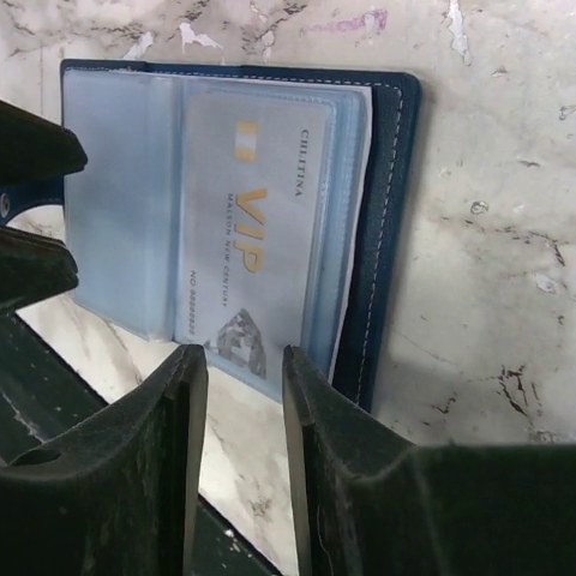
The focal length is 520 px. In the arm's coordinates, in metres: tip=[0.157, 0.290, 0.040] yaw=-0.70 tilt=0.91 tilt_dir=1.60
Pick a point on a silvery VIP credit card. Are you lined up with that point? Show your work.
Silvery VIP credit card: at (247, 257)
Going straight down, the gripper lands at: (301, 332)
Offset right in the picture: about -0.014 m
Offset up in the picture: about 0.024 m
Picture right, in the arm's axes = (cos(yaw), sin(yaw)) = (cos(-0.70), sin(-0.70)) = (0.765, -0.644)
Picture up, in the arm's axes = (-sin(yaw), cos(yaw)) = (0.644, 0.765)
Move = offset right * picture right + offset up * picture up = -0.014 * (0.765, -0.644) + 0.024 * (0.644, 0.765) = (0.005, 0.027) m
New position = tip + move = (0.157, 0.290) + (0.005, 0.027) = (0.162, 0.317) m
Distance to move = sqrt(0.005^2 + 0.027^2) = 0.027 m
Lined up (within 0.02 m)? 0.027 >= 0.02, so no
